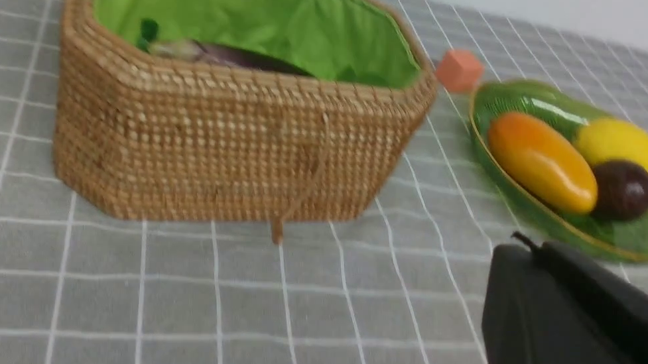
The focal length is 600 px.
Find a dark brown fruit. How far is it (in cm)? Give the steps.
Location: (625, 183)
Opposite edges: (622, 221), (623, 160)
Size in the image = sqrt((623 - 622)^2 + (221 - 160)^2) = 61 px
Physical size: about 5.7 cm
Distance = focal length * physical size / size in the image = 600 * 5.7 / 61 = 56.1 cm
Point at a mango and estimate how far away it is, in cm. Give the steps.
Location: (536, 156)
Opposite edges: (525, 187), (564, 137)
Size in the image = sqrt((564 - 525)^2 + (187 - 137)^2) = 63 px
Physical size: about 6.2 cm
Distance = focal length * physical size / size in the image = 600 * 6.2 / 63 = 59.0 cm
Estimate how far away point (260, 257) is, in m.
0.433
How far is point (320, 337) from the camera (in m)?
0.402
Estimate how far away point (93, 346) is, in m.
0.348
